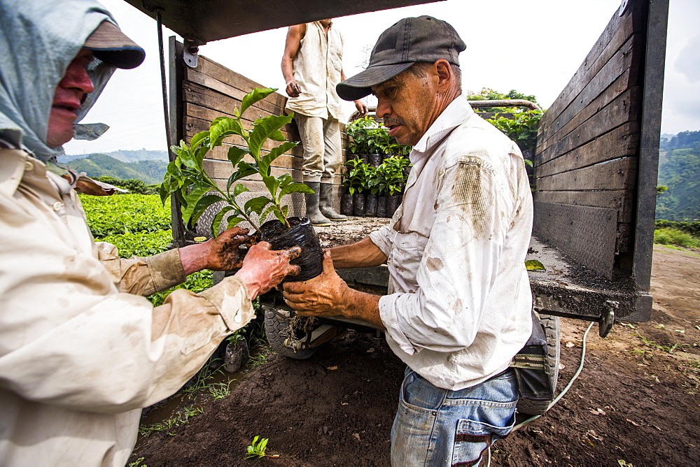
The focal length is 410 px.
How much extra depth does point (228, 312) have over point (11, 220)?
0.8 feet
How far from the muddy trousers located at (319, 147) is the black rubber boot located at (314, 206)?
1.4 feet
Which is more close to camera, point (638, 272) or the muddy trousers located at (319, 147)?
Point (638, 272)
Taking depth into account, what's the distance between point (11, 220) and point (420, 230)?
3.1 feet
Would point (420, 230) be more than 7 feet from the camera in this shot? Answer yes or no.
No
camera to the black rubber boot located at (314, 206) distance pls
9.4 feet
Determine the distance from point (228, 312) to point (638, 272).
4.2 feet
